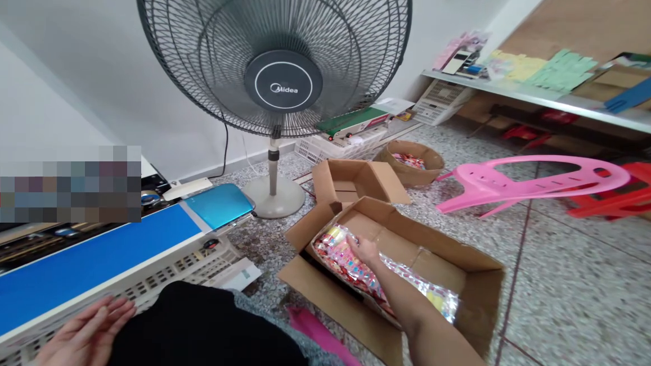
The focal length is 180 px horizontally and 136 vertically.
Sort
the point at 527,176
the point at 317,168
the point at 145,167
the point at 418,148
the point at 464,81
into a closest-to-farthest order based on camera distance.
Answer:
the point at 145,167 → the point at 317,168 → the point at 418,148 → the point at 464,81 → the point at 527,176

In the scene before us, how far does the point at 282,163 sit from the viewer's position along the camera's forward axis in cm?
128.6

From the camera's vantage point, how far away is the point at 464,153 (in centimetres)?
202.1

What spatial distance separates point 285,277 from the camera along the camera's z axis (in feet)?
1.59

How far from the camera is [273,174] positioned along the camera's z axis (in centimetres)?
81.8

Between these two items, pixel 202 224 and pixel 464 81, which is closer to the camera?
pixel 202 224

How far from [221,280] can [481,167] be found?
66.58 inches

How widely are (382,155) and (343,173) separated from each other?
36.4 centimetres

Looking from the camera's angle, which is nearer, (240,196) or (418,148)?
(240,196)

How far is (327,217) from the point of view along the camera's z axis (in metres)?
0.70

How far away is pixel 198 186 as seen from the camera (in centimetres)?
47.2

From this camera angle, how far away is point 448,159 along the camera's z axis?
1.84 metres

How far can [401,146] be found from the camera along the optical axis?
54.30 inches

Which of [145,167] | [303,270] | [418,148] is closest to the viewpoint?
[145,167]

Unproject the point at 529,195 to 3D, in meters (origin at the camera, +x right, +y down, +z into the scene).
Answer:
(1.155, 0.094, 1.186)

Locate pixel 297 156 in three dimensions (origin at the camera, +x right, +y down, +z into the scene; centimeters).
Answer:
(-22.6, -27.3, 136.8)

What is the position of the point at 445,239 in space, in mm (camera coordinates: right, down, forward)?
(385, 246, 638)

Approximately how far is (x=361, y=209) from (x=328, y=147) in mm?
596

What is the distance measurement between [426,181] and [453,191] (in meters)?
0.37

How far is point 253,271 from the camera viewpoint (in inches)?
26.41

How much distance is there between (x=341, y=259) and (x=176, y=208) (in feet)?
1.67

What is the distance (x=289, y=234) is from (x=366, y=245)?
23.7cm
